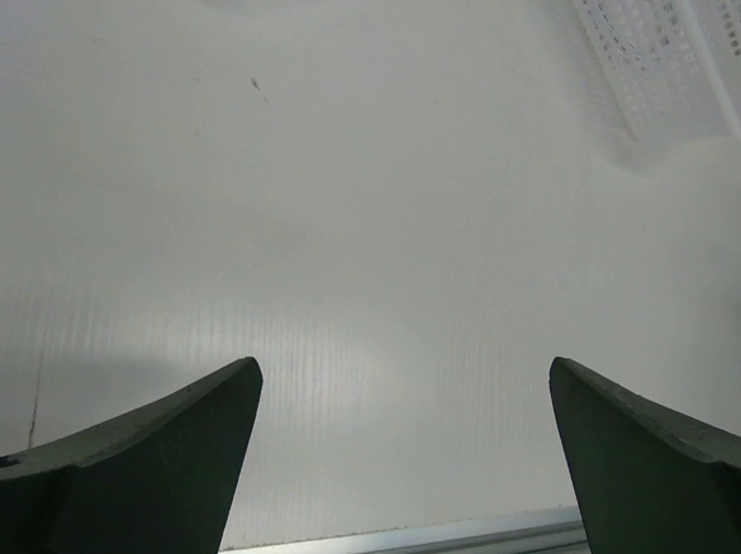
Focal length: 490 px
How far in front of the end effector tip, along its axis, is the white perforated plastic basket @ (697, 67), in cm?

roughly 30.5 centimetres

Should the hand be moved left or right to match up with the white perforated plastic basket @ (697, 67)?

right

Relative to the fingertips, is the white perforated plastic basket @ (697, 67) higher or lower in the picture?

higher

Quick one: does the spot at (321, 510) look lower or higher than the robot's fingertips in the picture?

lower

